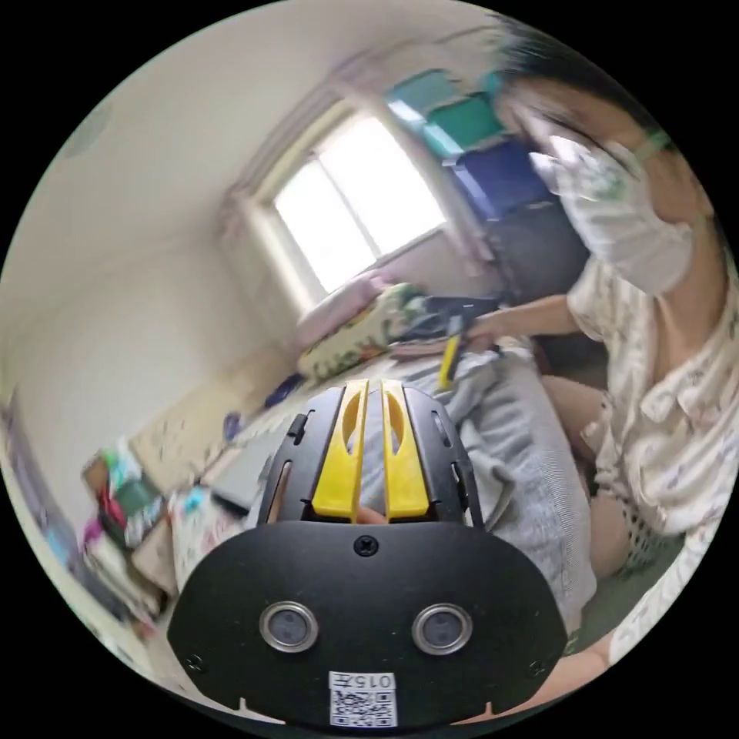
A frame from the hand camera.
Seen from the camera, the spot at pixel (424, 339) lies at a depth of 125.6 centimetres.
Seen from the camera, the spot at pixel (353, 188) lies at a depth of 234.0 centimetres.
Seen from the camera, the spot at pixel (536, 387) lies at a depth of 51.3 centimetres.
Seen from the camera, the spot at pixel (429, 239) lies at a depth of 210.2 centimetres.
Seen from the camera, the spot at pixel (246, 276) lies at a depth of 326.0 centimetres.
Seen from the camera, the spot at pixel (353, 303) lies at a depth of 206.3 centimetres.
